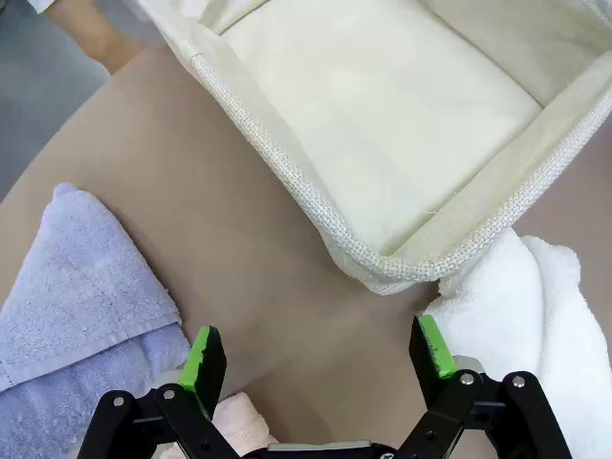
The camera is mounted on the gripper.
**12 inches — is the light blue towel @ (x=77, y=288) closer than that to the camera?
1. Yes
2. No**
1

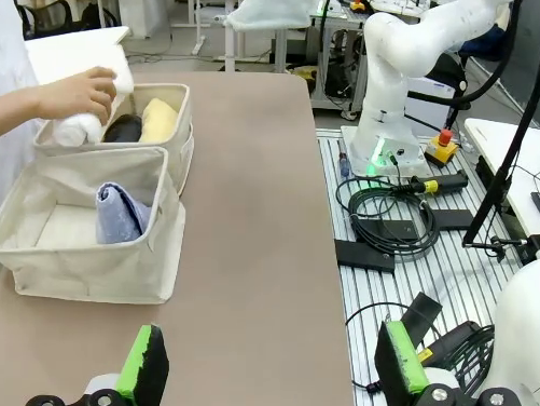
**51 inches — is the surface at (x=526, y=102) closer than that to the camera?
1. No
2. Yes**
1

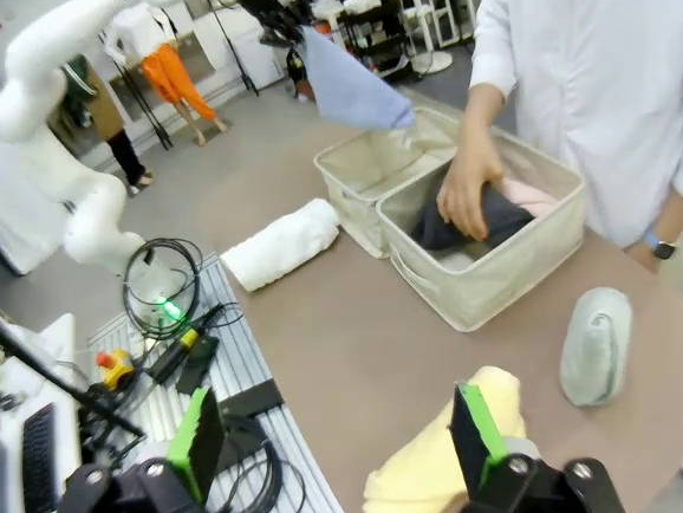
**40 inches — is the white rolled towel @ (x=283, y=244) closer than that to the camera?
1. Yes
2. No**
1

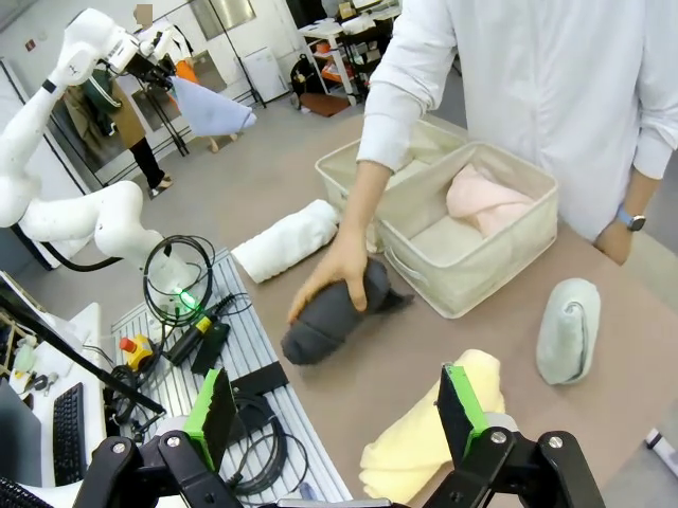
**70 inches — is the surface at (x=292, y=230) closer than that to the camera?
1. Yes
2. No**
1

